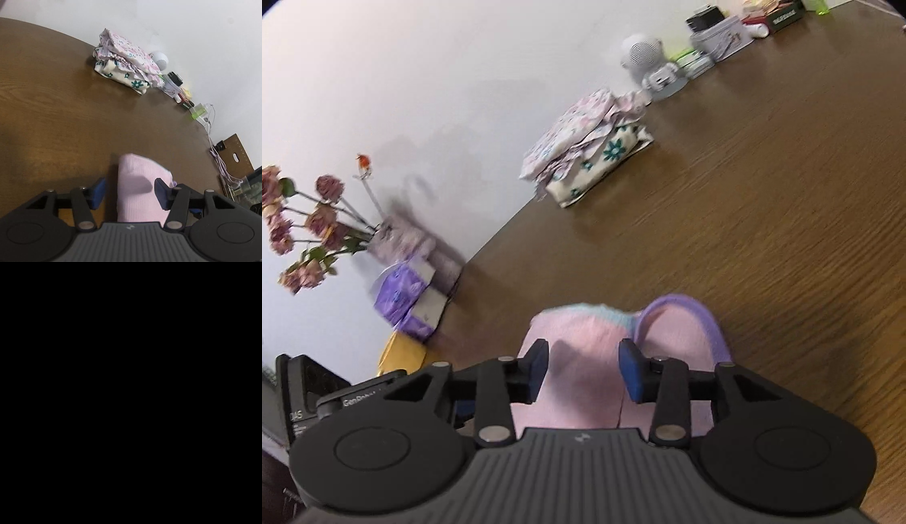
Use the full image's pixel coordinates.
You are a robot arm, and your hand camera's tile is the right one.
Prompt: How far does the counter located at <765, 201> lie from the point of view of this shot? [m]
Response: 0.183m

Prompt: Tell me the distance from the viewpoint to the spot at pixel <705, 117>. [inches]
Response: 12.6in

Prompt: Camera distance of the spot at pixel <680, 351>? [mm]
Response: 164mm

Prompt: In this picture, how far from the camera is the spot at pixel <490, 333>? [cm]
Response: 37.4cm

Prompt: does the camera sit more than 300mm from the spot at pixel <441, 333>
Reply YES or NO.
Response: YES

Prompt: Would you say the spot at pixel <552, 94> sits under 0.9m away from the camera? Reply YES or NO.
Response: YES

